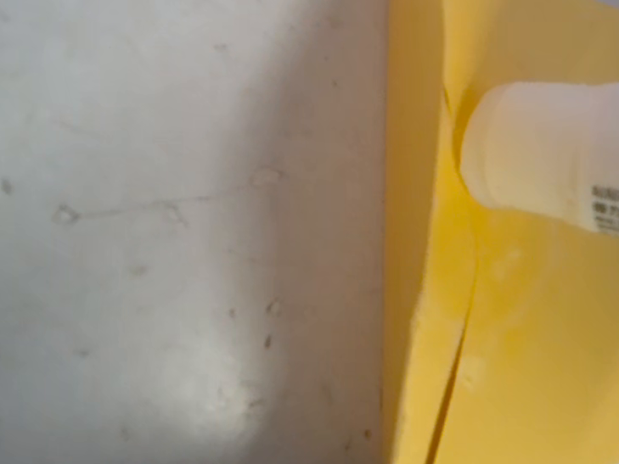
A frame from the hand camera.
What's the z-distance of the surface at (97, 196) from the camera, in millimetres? approximately 76 mm
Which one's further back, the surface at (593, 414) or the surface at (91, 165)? the surface at (593, 414)
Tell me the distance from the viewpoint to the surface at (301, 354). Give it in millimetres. approximately 94 mm
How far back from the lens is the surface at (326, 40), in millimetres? approximately 91 mm
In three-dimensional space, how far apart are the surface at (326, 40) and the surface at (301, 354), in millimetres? approximately 47 mm
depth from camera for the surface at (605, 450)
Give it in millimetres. approximately 136 mm
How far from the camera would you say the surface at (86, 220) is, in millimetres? approximately 75 mm
